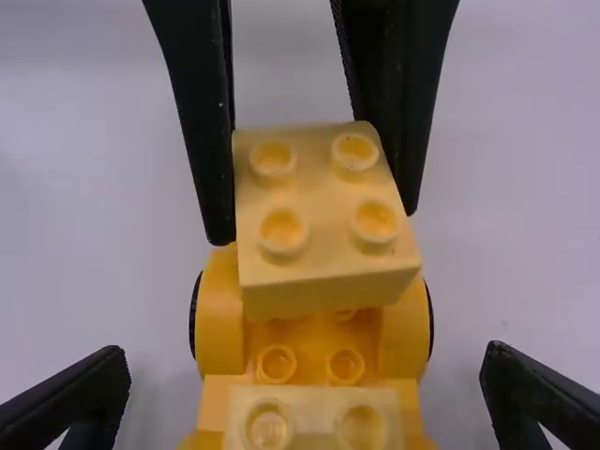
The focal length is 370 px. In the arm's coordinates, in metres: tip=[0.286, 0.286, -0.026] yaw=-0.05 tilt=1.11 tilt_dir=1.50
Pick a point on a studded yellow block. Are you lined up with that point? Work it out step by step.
Studded yellow block: at (325, 241)
Spot straight below the gripper: (303, 364)
Error right in the image ≈ 0.003 m
Error up in the image ≈ 0.009 m
Image right, in the arm's axes = (cos(yaw), sin(yaw)) = (cos(-0.05), sin(-0.05)) = (0.999, -0.050)
Image up, in the arm's axes = (-sin(yaw), cos(yaw)) = (0.050, 0.999)
Move = error right × image right + error up × image up = 0.003 × (0.999, -0.050) + 0.009 × (0.050, 0.999) = (0.003, 0.009) m
Target = tip + move = (0.286, 0.286) + (0.003, 0.009) = (0.289, 0.295) m
Distance to move = √(0.003² + 0.009²) = 0.009 m
Lined up (within 0.02 m)? 0.009 < 0.02, so yes
